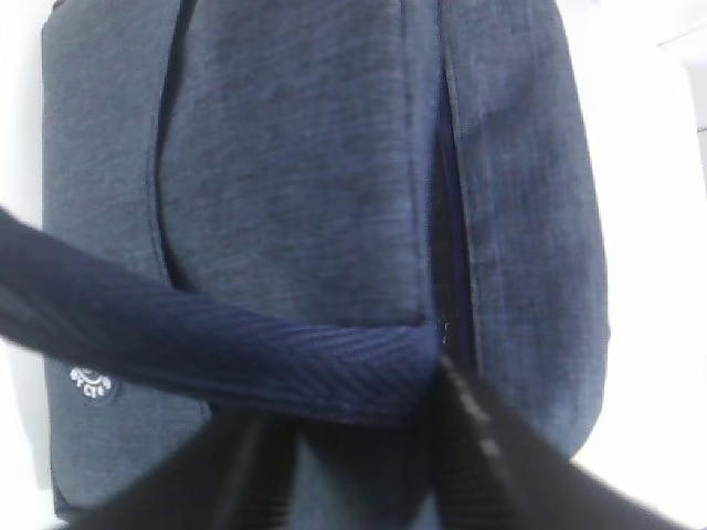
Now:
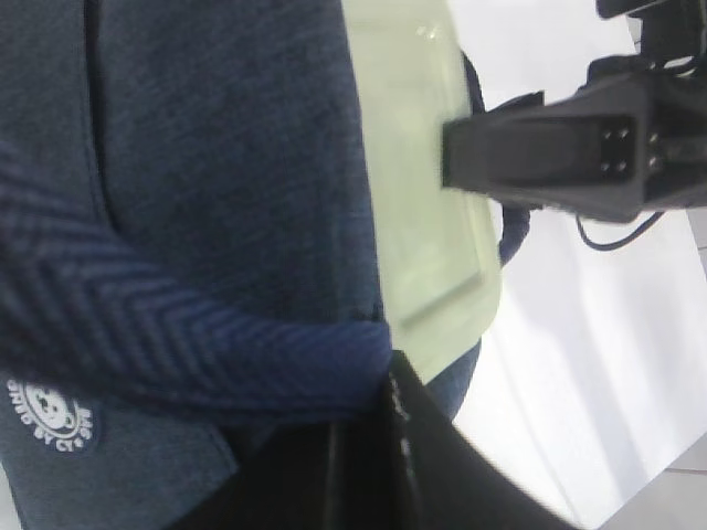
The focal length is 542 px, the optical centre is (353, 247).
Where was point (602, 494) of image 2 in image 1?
out of view
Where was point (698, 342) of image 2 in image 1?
out of view
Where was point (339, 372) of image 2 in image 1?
moved
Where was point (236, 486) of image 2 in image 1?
on the gripper
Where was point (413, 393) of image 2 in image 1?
on the gripper
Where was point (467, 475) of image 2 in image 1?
on the gripper
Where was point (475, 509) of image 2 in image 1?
on the gripper
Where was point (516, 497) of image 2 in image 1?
on the gripper
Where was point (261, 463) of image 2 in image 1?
on the gripper
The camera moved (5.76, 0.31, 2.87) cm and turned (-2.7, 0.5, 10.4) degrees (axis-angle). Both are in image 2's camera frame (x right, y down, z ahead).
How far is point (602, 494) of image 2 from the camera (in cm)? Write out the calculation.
Same point in image 1: out of view, so can't triangulate
Depth by eye ~ 43.4 cm
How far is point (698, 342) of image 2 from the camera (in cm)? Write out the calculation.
Same point in image 1: out of view, so can't triangulate
Depth by eye ~ 58.5 cm
